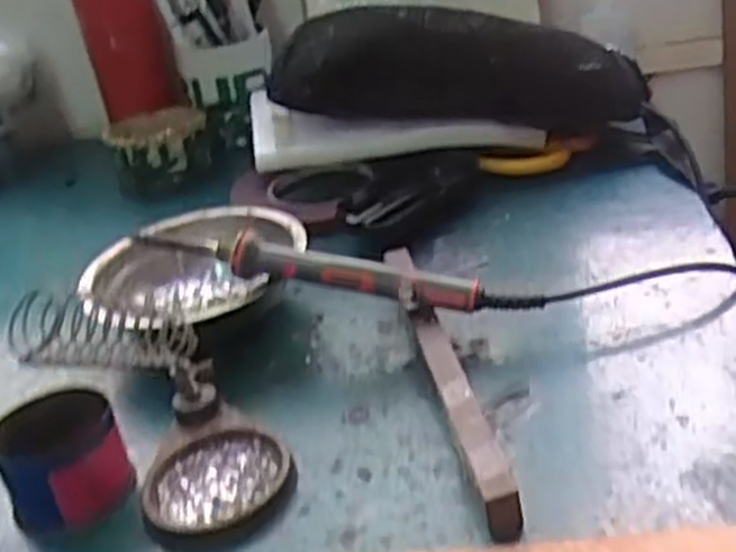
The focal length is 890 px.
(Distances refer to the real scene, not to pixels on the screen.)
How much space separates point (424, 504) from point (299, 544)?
5.4 cm

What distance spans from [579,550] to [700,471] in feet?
0.223

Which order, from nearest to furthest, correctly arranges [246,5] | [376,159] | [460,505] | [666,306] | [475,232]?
[460,505], [666,306], [475,232], [376,159], [246,5]

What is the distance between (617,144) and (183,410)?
14.48 inches

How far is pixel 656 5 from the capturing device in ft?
2.371

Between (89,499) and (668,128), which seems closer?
(89,499)

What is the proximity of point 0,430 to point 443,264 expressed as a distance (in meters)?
0.261

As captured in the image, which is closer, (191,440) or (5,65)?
(191,440)

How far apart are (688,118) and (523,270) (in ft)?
1.157

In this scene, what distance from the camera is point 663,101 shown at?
0.787 m

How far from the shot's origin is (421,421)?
0.442 metres

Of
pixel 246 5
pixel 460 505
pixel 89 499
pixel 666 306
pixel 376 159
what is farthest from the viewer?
pixel 246 5

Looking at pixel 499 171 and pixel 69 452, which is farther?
pixel 499 171

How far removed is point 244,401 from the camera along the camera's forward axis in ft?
1.561

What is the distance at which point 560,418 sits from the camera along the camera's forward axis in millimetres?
426

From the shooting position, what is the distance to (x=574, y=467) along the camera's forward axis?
39.8 cm

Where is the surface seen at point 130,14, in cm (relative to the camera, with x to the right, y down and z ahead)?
(-18.8, -21.0, 72.6)

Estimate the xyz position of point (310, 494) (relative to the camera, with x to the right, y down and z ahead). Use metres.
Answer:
(-0.024, 0.097, 0.416)

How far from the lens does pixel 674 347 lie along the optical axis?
17.67 inches

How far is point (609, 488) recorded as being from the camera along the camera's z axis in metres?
0.383

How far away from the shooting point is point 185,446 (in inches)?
17.64

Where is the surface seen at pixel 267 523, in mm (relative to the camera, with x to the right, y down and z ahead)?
(-41, 105, 403)

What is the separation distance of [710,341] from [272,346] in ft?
0.785
